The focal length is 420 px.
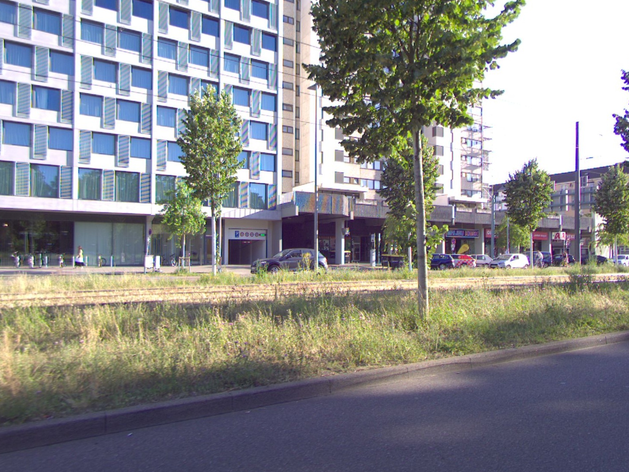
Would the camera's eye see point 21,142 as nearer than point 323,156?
Yes

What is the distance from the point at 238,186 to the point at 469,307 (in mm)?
32627

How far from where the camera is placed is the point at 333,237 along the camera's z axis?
149 ft

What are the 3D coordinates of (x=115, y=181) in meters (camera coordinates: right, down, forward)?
(-16.15, -4.24, 33.71)

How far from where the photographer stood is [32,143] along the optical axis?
30.6 metres

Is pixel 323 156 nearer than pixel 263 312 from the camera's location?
No

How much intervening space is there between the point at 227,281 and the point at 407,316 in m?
9.21

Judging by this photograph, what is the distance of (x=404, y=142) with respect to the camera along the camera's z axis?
760 cm

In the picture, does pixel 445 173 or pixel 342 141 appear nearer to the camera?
pixel 342 141

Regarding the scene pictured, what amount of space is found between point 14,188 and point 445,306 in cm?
3321

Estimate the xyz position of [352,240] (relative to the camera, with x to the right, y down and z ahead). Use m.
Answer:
(4.89, 0.51, 54.88)

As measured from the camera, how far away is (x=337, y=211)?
4051 cm

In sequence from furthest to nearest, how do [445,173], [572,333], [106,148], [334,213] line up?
[445,173]
[334,213]
[106,148]
[572,333]

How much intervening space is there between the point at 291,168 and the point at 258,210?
16.5 m

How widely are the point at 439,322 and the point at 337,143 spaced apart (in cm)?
347

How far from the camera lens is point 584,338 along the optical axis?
644 centimetres

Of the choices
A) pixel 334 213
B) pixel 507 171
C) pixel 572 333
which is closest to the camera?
pixel 572 333

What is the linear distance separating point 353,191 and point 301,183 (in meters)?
6.94

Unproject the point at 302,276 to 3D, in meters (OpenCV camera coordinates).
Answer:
(-0.48, 1.54, 16.80)

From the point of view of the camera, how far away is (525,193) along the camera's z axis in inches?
1027

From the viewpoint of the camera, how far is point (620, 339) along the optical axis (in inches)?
269

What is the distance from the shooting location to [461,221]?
58104 millimetres

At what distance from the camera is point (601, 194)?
31.4 metres
